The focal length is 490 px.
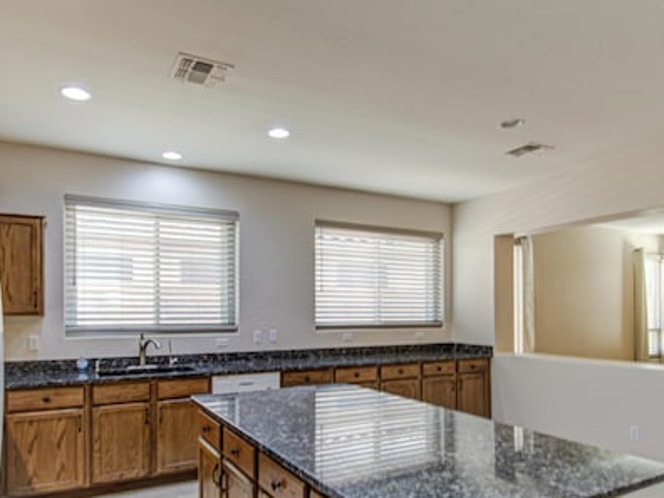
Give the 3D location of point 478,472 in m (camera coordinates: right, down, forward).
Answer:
(0.47, 0.72, 1.56)

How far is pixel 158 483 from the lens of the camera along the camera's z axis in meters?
3.78

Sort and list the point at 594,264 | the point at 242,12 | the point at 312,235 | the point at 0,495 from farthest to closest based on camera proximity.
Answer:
the point at 594,264
the point at 312,235
the point at 0,495
the point at 242,12

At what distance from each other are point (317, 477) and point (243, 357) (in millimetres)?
3308

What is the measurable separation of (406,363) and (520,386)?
133 cm

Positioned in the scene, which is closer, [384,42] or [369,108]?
[384,42]

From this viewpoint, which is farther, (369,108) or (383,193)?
(383,193)

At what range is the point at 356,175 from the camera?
16.3 feet

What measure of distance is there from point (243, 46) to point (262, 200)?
8.31ft

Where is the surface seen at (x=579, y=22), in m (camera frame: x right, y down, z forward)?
(1.10, -1.00, 2.36)

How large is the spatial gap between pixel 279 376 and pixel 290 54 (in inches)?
108

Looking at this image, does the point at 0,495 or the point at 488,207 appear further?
the point at 488,207

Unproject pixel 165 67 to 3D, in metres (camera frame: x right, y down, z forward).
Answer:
(-0.91, -0.97, 2.70)

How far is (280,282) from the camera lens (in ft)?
16.4

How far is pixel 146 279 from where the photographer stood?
4362mm

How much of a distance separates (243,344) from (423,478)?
3.42 meters

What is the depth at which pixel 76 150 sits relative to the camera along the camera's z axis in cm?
405

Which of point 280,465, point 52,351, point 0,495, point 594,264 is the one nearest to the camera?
point 280,465

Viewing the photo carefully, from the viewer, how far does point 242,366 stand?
4.33 metres

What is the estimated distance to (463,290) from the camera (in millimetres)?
6074

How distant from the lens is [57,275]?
3.93 metres

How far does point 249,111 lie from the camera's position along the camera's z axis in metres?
3.30

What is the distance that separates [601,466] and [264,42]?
7.45 ft
